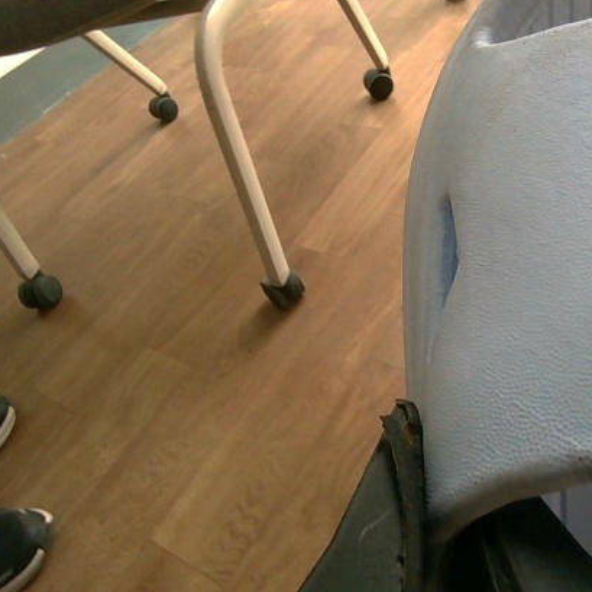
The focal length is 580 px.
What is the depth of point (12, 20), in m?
0.484
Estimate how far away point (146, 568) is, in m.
0.592
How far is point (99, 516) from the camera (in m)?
0.647
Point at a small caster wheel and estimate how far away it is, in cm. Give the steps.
Location: (282, 297)
Opposite edges: (270, 297), (301, 282)
Size in the image = sqrt((301 - 270)^2 + (297 - 282)^2) = 34 px
Real size: about 4.5 cm
Depth = focal length * real size / size in the image = 580 * 4.5 / 34 = 76.8 cm
